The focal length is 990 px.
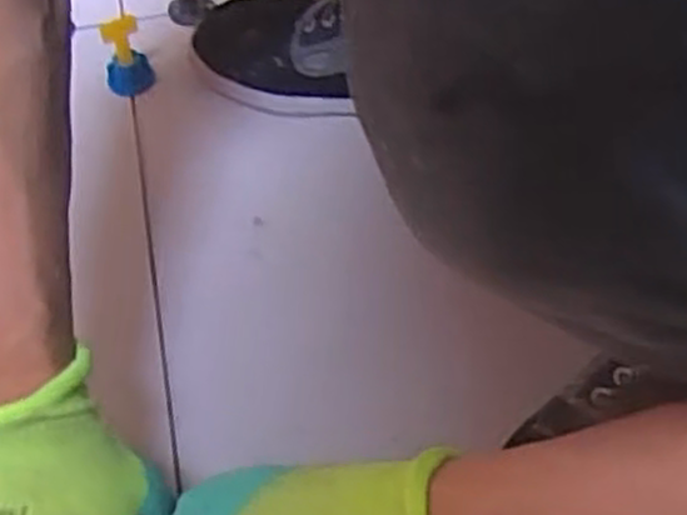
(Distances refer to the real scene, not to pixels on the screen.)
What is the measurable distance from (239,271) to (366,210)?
92 millimetres

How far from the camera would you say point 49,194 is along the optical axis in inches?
16.46

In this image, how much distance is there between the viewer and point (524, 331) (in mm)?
573

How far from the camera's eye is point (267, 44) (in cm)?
63.8

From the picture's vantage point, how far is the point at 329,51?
622 mm

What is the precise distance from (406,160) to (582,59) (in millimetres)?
46

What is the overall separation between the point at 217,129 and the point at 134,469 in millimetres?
292

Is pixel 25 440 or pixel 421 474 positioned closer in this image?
pixel 421 474

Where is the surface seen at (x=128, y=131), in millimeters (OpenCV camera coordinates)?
(-146, -85, 665)

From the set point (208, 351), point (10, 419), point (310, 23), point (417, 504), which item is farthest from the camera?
point (310, 23)

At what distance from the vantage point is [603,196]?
0.172m

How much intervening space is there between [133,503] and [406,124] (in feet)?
0.945

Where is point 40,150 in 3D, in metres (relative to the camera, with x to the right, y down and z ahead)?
(-0.127, -0.045, 0.410)

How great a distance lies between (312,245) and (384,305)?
61 mm

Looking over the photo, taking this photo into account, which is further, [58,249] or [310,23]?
[310,23]

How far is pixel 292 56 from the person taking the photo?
0.631 meters

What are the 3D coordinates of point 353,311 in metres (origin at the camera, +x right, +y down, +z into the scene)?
(0.006, 0.033, 0.596)

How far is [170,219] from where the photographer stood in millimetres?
623

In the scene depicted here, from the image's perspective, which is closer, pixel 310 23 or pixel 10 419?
pixel 10 419

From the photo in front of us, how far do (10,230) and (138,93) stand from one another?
0.981 feet

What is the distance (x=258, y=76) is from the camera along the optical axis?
25.07 inches

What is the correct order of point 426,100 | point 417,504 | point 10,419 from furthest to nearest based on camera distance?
point 10,419
point 417,504
point 426,100

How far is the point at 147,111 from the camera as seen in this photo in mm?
673
